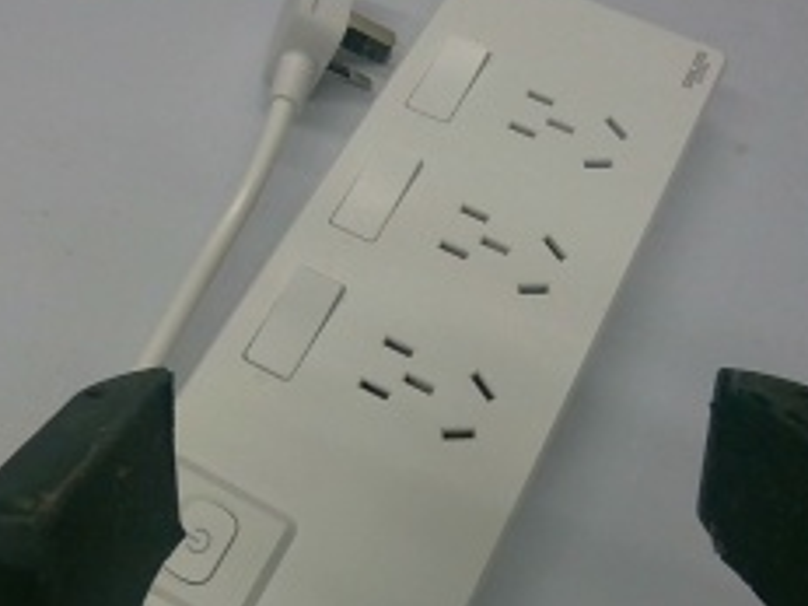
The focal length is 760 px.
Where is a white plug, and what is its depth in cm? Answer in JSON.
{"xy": [323, 26], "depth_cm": 22.0}
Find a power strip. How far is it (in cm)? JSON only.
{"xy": [372, 401], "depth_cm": 18.7}
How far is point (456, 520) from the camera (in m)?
0.177
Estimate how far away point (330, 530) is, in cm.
17.6
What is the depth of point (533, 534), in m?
0.200
